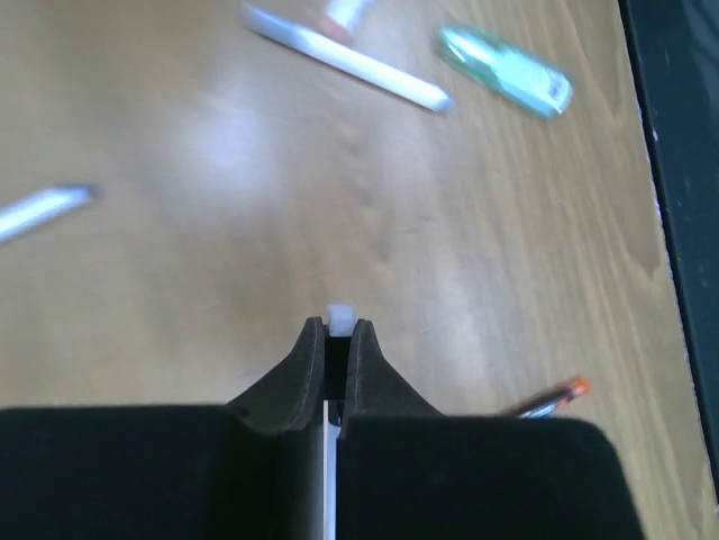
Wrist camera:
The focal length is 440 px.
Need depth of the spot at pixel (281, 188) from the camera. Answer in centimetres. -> 25.9 centimetres.
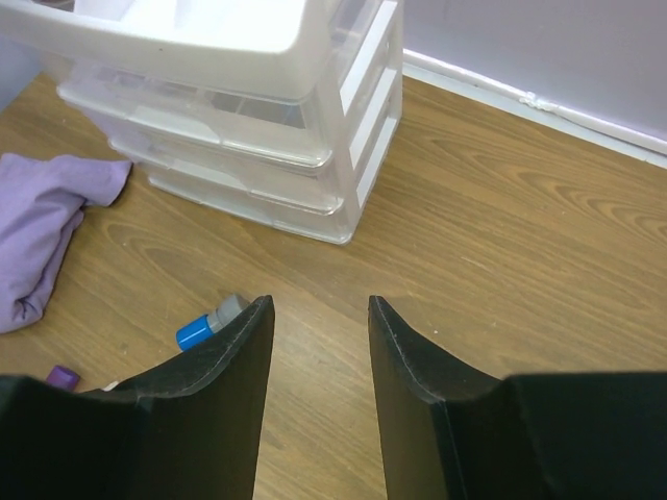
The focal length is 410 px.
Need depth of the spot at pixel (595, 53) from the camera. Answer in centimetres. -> 36.4 centimetres.
